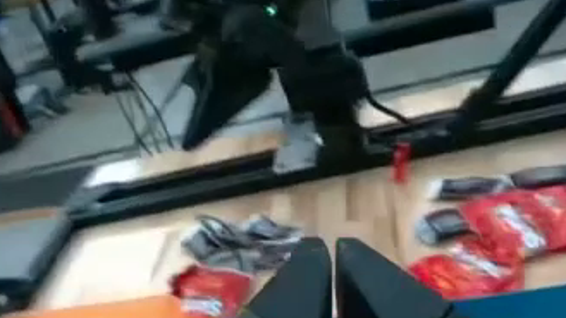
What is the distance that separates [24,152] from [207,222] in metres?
3.63

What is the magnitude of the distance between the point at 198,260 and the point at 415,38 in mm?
551

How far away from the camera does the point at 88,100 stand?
450.7cm

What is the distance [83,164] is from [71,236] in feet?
9.15

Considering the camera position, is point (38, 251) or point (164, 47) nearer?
point (38, 251)

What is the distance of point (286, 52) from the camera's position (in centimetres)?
43.6

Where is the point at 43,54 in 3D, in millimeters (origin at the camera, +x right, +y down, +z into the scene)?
(-2071, -909, 4812)

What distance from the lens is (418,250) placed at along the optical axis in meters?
0.52

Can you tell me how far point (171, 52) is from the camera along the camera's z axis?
1033mm

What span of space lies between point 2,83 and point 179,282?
398.9cm

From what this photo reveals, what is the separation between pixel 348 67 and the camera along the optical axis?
0.60 m

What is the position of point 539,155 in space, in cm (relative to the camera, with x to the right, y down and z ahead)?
(27.1, -0.4, 58.8)

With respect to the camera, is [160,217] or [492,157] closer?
[492,157]

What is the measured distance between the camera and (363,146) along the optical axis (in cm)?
66.6

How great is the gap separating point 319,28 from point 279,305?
0.53 metres

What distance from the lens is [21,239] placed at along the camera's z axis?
2724mm

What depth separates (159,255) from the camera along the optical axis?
63.1 centimetres

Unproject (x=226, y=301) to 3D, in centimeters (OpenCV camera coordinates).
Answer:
(-5.2, 13.2, 51.4)

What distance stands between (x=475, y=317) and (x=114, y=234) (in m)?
0.48

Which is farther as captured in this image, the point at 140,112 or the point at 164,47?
the point at 140,112

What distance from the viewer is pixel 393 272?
88 mm

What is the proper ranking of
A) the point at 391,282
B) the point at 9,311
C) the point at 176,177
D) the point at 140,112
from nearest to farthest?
the point at 391,282 → the point at 9,311 → the point at 176,177 → the point at 140,112

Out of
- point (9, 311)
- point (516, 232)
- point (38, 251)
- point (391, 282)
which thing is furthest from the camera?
point (38, 251)
